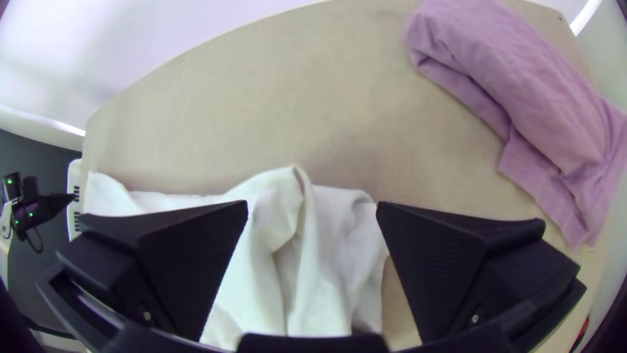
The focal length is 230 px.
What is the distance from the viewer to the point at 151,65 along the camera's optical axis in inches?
13.16

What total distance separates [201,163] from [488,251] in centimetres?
25.8

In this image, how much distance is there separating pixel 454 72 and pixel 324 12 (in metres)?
0.15

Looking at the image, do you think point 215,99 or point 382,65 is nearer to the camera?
point 382,65

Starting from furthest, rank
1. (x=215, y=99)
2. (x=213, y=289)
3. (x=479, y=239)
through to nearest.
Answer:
(x=215, y=99) → (x=213, y=289) → (x=479, y=239)

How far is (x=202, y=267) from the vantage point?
6.7 cm

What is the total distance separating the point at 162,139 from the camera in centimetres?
26.4

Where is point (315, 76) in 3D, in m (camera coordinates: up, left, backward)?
(0.070, -0.001, -0.207)

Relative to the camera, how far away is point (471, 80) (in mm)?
149

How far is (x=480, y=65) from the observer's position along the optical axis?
12.9 cm

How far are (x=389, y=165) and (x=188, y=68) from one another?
0.969ft

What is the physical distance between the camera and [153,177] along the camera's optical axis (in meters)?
0.26

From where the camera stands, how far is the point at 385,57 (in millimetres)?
190

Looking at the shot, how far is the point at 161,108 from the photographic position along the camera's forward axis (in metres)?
0.28

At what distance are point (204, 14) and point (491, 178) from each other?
441mm

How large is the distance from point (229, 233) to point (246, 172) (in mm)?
125

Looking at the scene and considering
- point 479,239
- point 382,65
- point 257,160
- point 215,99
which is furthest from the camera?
point 215,99

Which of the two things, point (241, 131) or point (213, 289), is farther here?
point (241, 131)

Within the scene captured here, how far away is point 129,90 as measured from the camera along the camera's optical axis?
1.121 feet

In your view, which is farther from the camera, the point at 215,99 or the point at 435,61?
the point at 215,99

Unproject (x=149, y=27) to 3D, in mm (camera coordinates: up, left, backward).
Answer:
(229, 308, -289)

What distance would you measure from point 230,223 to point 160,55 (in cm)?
40.5

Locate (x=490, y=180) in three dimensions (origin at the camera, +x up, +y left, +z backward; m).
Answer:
(-0.025, -0.146, -0.142)
